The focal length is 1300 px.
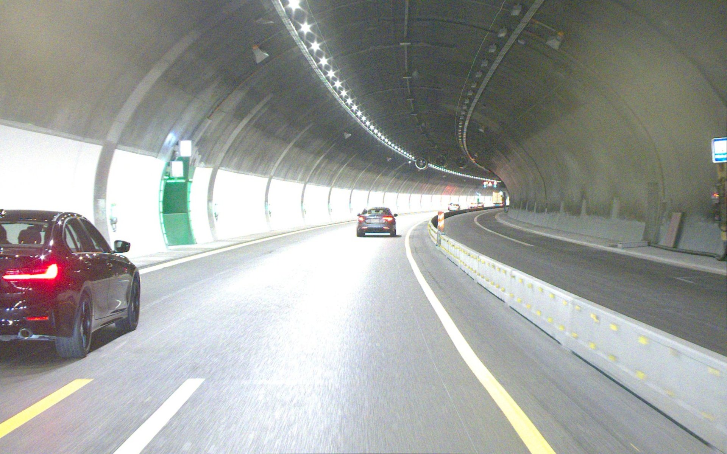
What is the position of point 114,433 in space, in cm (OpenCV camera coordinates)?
(-164, 139, 860)

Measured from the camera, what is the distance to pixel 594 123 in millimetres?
54991

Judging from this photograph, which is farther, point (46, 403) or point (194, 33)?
point (194, 33)

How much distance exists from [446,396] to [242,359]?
9.86 ft

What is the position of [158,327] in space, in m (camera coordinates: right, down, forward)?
(-2.47, 1.28, 15.84)

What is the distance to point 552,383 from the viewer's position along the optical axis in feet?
36.6

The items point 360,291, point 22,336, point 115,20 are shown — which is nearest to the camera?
point 22,336

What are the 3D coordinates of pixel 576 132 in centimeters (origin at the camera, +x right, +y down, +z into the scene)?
(1009, -417, 6070)

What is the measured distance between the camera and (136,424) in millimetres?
8896

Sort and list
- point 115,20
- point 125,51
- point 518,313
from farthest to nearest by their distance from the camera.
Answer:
point 125,51, point 115,20, point 518,313

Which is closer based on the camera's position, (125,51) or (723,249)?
(125,51)

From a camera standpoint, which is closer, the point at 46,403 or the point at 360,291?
the point at 46,403

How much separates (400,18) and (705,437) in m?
38.8

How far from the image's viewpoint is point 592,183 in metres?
64.4

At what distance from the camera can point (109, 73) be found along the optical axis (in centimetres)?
2922

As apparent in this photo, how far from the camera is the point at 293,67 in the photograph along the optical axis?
49.5 m

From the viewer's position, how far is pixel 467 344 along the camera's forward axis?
14198mm

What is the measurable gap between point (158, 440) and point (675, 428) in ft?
11.6

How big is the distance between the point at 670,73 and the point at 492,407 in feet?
94.1

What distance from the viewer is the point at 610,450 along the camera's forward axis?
8.12 metres

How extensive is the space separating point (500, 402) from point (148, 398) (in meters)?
2.74

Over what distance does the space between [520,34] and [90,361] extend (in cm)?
3571

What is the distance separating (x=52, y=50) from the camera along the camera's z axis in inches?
955
